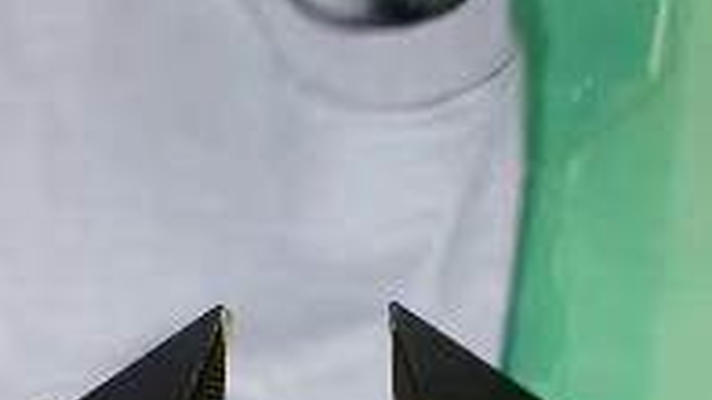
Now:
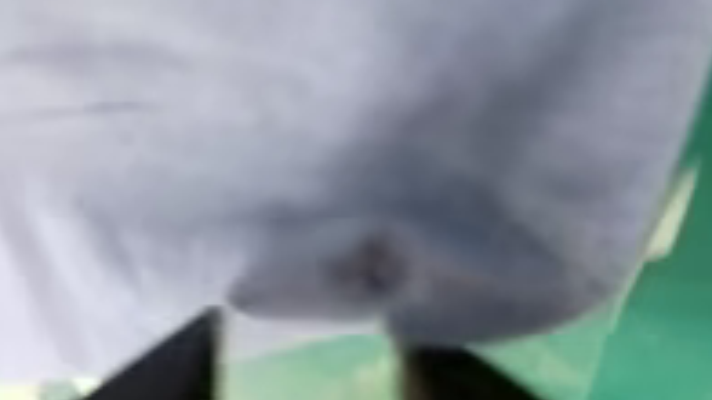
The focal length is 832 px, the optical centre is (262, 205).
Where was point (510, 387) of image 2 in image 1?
on the gripper
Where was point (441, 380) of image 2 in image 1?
on the gripper
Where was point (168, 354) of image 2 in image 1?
on the gripper
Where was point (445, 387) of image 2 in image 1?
on the gripper
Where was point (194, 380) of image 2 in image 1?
on the gripper
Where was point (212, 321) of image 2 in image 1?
on the gripper
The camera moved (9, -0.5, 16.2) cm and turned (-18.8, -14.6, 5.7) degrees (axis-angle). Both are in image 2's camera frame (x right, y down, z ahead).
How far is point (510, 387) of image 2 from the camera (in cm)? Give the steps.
Match in image 1: it moves with the camera, so can't triangulate
Depth by eye: about 12.6 cm
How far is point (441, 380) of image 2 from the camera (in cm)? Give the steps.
Match in image 1: it moves with the camera, so can't triangulate
Depth by eye: about 13.2 cm
